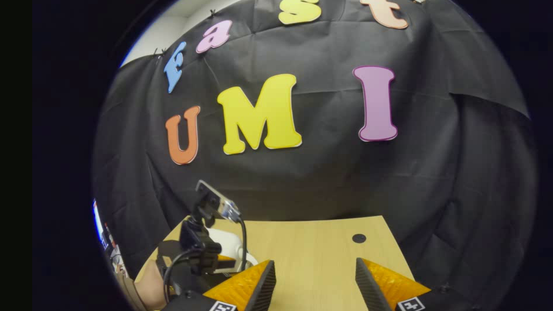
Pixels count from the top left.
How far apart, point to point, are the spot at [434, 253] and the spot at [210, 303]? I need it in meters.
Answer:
1.117m
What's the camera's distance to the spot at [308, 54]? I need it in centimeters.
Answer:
66.8cm
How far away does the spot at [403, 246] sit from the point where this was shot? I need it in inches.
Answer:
28.1in
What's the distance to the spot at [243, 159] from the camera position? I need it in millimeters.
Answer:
823mm
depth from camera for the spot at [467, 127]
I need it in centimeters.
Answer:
52.4cm
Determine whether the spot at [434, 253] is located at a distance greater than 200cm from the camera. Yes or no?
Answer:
no
